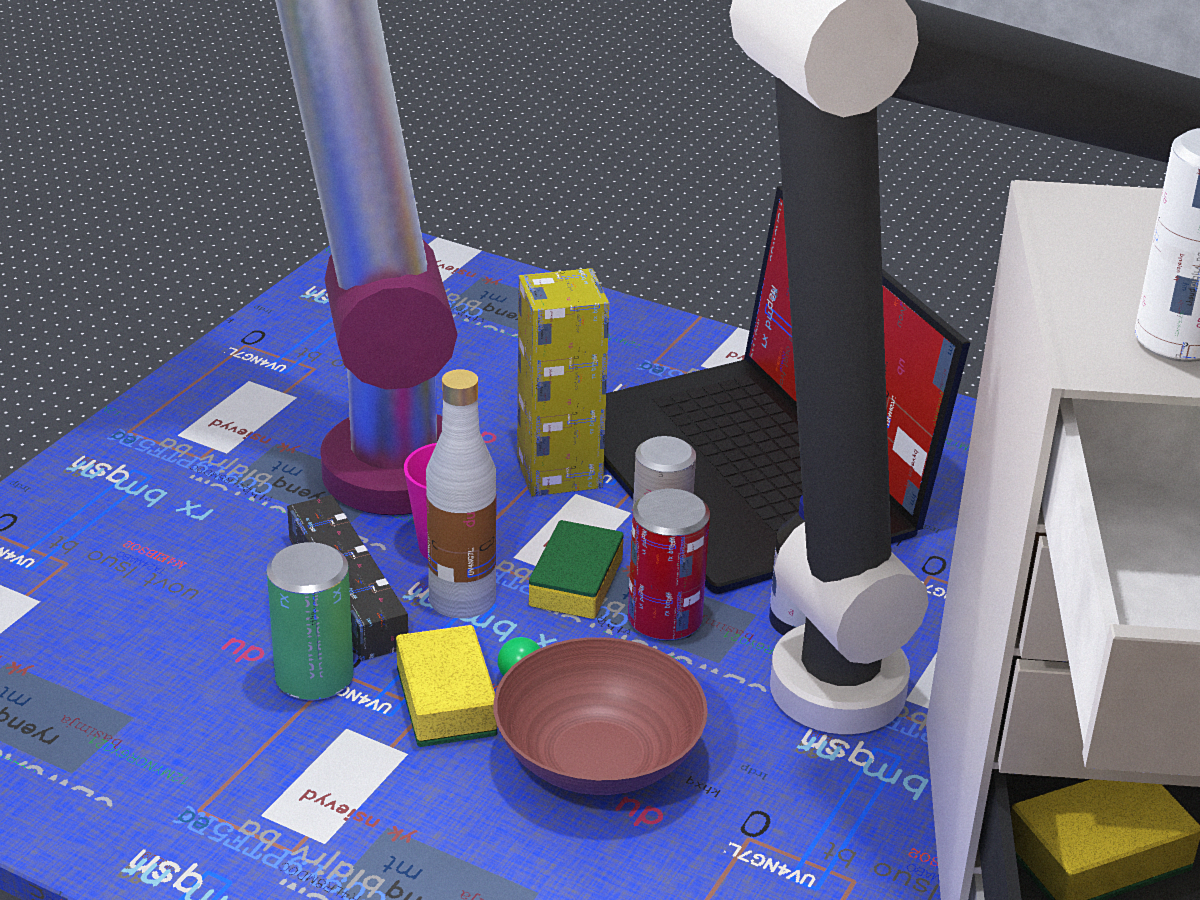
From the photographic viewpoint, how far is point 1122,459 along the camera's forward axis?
131.4cm

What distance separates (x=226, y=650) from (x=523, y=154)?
100.19 inches

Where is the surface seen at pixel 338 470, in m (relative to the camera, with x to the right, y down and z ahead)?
(-0.246, 0.019, 1.951)

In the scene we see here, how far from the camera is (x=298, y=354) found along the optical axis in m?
2.18

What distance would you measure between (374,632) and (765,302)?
594 mm

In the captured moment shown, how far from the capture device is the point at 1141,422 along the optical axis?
1298 millimetres

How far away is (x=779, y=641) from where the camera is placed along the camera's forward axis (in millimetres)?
1767

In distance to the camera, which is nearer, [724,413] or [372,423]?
[372,423]

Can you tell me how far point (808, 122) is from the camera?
139.7 centimetres

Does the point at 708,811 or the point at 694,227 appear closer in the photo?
the point at 708,811

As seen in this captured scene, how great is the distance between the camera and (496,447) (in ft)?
6.73

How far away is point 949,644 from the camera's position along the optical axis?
5.308 ft

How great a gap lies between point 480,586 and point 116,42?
3120 millimetres

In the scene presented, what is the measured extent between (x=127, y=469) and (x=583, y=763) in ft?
1.96

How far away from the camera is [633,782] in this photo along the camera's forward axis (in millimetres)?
1602

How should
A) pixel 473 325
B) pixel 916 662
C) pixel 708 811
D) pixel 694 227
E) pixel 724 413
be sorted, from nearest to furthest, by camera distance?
pixel 708 811, pixel 916 662, pixel 724 413, pixel 473 325, pixel 694 227

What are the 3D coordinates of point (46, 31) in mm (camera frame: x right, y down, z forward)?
(-1237, -935, 4641)
